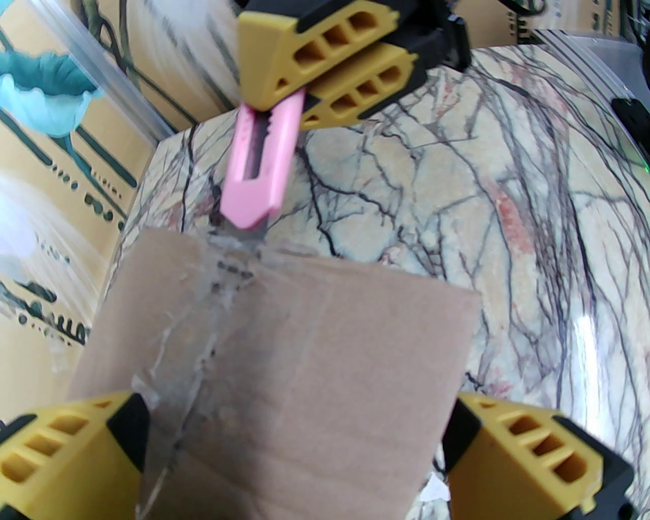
measured fingertip distance to the pink utility knife seen at (258, 163): 8 centimetres.
